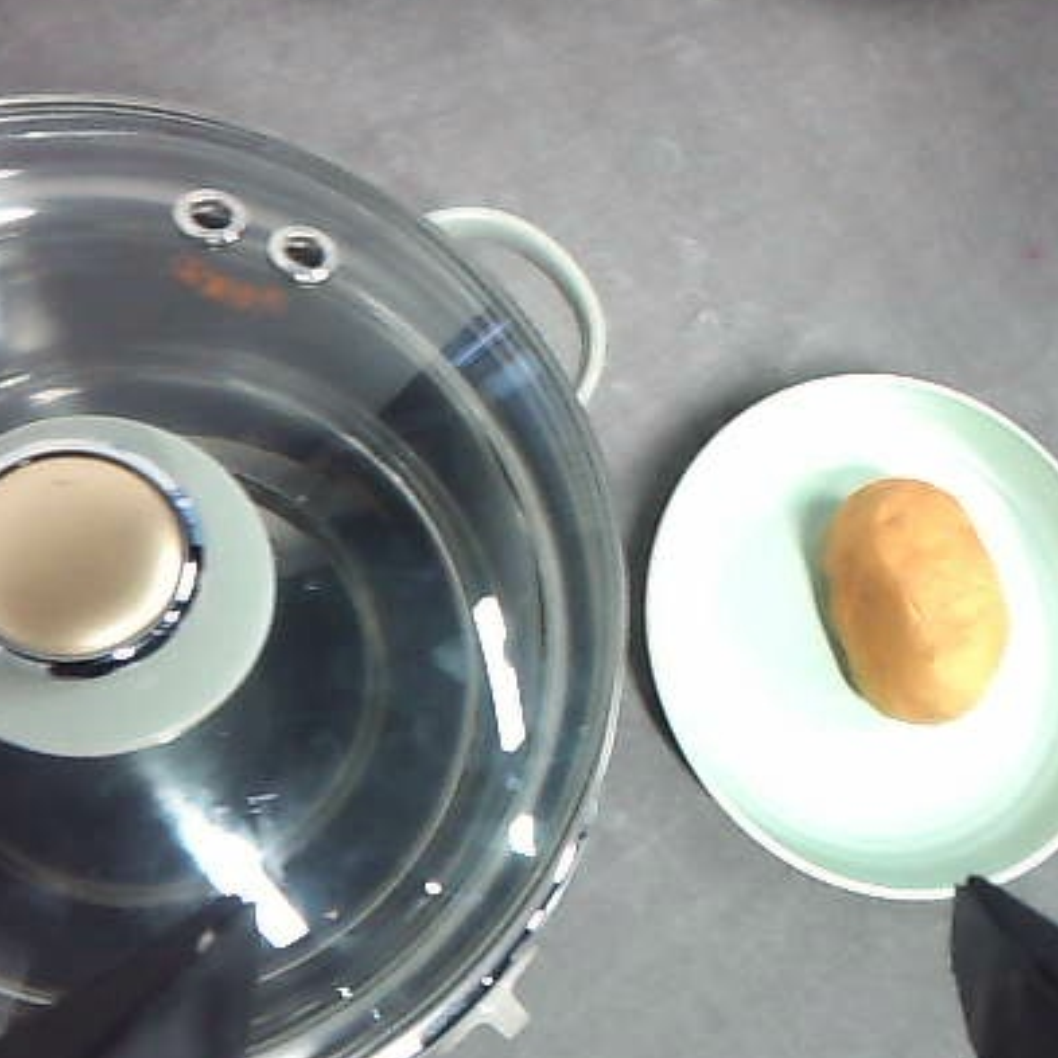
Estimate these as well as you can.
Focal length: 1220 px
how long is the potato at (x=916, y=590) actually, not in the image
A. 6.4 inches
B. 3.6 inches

B

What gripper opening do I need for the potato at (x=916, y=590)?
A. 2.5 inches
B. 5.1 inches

A

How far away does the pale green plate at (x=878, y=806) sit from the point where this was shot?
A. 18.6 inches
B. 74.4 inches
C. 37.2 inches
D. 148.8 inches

A

